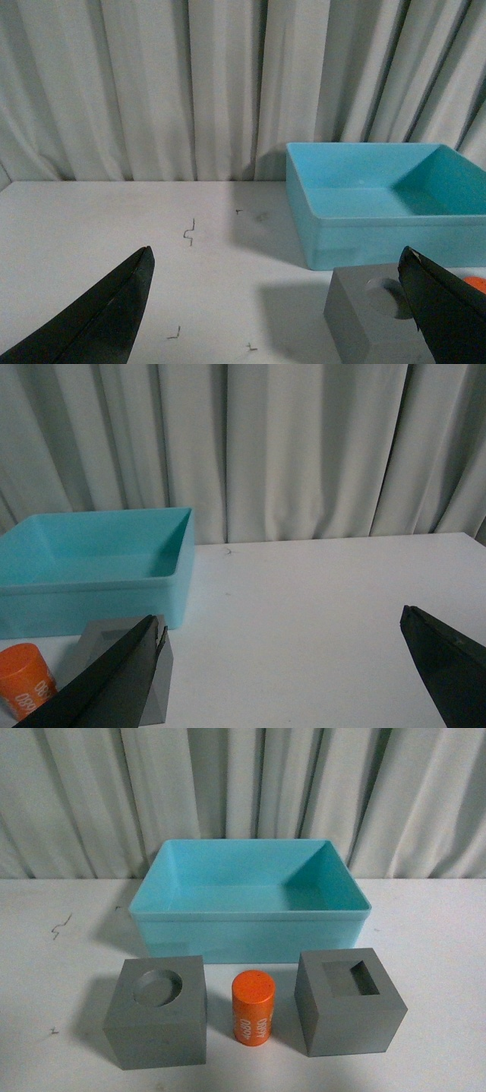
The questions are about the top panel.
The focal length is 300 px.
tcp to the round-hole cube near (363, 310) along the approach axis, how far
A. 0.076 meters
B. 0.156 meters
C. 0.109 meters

C.

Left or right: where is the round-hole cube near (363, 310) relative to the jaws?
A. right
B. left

A.

